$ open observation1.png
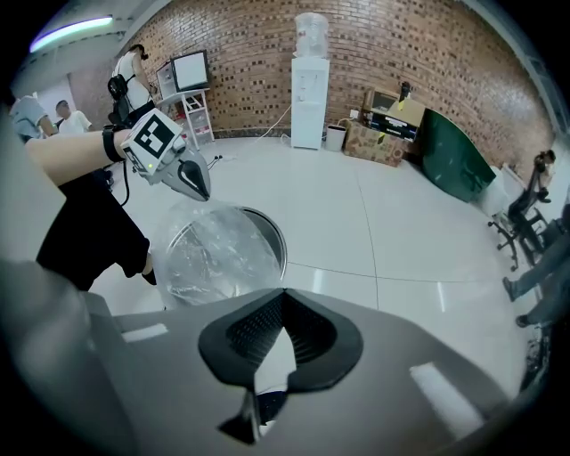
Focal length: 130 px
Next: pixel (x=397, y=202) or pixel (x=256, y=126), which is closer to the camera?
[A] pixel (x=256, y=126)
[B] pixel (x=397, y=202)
[B] pixel (x=397, y=202)
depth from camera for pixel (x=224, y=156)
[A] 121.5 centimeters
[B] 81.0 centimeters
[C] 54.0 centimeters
[A] 121.5 centimeters
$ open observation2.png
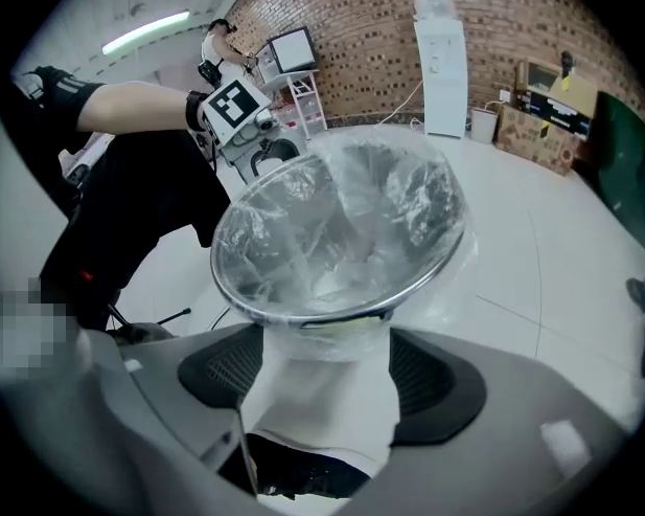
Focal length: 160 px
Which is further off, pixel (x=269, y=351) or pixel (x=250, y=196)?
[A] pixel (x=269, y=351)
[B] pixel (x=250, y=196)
[A] pixel (x=269, y=351)
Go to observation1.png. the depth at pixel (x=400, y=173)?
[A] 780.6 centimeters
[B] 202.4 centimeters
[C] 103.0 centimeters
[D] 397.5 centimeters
[C] 103.0 centimeters
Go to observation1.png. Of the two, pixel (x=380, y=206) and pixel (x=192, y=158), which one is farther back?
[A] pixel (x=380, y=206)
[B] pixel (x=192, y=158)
[A] pixel (x=380, y=206)
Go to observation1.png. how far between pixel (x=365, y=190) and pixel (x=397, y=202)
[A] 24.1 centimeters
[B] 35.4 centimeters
[A] 24.1 centimeters
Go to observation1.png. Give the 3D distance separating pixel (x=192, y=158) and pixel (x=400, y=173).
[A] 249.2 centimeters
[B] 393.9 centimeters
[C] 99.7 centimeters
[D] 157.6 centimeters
[D] 157.6 centimeters
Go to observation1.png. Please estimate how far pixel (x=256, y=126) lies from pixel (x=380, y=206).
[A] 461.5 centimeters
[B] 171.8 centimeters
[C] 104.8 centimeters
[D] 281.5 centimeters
[B] 171.8 centimeters
